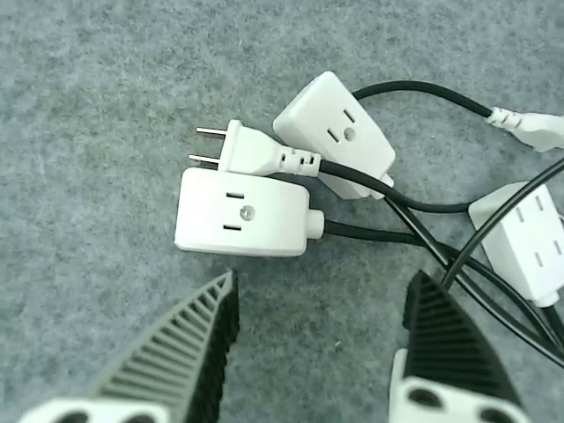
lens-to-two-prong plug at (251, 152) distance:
15.7 centimetres
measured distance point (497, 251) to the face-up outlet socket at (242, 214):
11.9 centimetres
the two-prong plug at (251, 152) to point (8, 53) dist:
10.8 centimetres
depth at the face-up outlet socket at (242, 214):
15.1 centimetres
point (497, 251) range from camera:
18.2 centimetres
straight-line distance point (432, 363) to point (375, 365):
9.0 centimetres
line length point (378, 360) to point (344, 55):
14.6 centimetres
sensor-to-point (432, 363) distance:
8.3 centimetres
